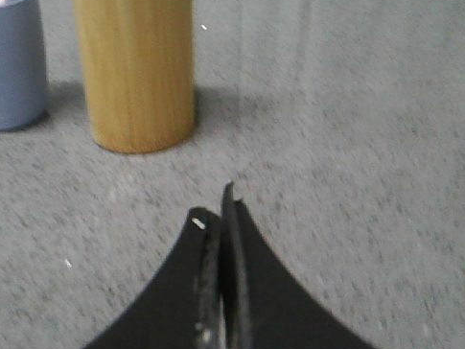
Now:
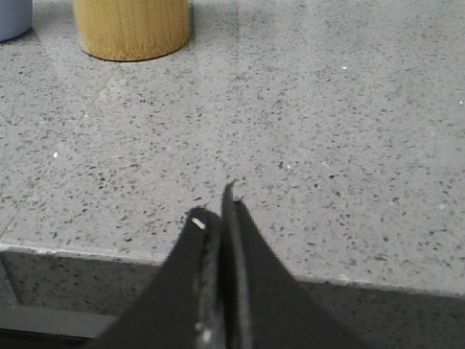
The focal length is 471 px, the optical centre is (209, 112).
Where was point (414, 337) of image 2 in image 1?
out of view
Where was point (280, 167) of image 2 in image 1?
hidden
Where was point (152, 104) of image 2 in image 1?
[159, 205]
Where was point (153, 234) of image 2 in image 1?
out of view
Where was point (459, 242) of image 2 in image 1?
out of view
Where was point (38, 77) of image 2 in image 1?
[52, 171]
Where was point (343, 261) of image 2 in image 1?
out of view
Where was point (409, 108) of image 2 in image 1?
[399, 217]
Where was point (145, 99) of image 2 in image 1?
[151, 199]
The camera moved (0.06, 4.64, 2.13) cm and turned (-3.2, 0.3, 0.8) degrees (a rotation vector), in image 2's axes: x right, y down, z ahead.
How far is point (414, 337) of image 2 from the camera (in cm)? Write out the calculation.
In image 1: out of view, so can't triangulate
Depth: about 17.4 cm
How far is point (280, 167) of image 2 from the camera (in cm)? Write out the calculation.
In image 1: hidden, so can't triangulate
Depth: about 22.2 cm
